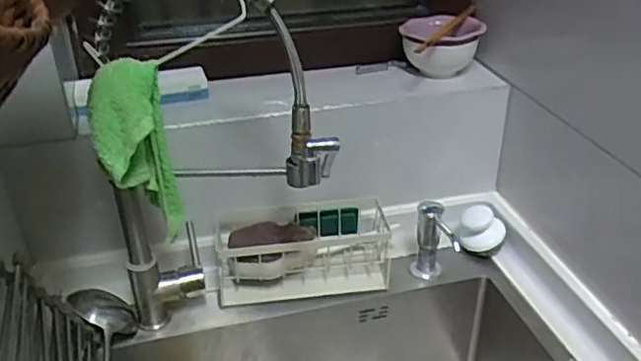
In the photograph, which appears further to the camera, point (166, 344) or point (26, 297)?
point (166, 344)

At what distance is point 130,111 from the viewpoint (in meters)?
0.576

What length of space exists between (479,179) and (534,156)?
0.171 m

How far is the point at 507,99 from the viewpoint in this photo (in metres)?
0.908

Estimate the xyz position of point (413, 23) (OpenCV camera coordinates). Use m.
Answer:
(0.139, -0.234, 0.905)

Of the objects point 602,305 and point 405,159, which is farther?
point 405,159

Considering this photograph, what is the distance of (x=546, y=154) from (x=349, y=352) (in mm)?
413

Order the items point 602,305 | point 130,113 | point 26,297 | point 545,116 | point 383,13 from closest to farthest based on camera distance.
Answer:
point 130,113 → point 26,297 → point 602,305 → point 545,116 → point 383,13

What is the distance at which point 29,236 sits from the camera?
795 millimetres

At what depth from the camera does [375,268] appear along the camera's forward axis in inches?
33.83

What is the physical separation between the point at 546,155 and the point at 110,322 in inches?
25.36

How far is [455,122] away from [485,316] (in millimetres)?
298

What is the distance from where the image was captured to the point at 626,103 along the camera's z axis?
2.632 ft

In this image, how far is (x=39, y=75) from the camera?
69.9 centimetres

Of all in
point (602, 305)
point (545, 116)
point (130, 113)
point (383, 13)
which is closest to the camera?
point (130, 113)

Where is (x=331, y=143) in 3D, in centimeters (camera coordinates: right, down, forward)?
(1.2, -3.9, 63.4)

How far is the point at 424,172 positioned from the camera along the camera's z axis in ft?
3.389

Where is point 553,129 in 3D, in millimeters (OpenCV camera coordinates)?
(329, -72, 858)

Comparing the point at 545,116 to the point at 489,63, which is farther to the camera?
the point at 489,63

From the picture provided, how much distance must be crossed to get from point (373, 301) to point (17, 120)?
511mm

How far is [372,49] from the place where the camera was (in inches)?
36.50

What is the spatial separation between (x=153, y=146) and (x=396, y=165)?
48.8 cm

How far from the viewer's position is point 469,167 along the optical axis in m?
1.039
